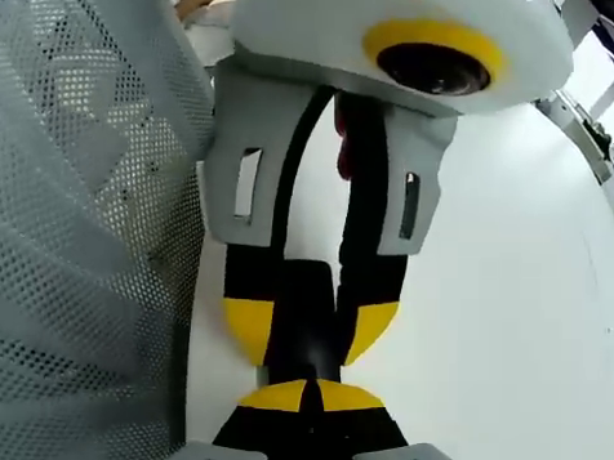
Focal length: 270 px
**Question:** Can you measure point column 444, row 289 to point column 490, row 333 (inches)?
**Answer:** A straight line from point column 444, row 289 to point column 490, row 333 would be 2.3 inches long.

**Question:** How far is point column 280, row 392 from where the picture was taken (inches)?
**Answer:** From the viewpoint of this photo, point column 280, row 392 is 3.4 inches away.

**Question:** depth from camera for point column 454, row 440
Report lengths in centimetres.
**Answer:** In camera coordinates, point column 454, row 440 has a depth of 12.1 centimetres.

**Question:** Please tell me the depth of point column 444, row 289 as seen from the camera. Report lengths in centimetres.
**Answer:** In this image, the depth of point column 444, row 289 is roughly 17.5 centimetres.

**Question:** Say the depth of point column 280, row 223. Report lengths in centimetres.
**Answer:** The depth of point column 280, row 223 is 9.6 centimetres.

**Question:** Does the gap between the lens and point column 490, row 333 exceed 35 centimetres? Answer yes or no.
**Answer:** no

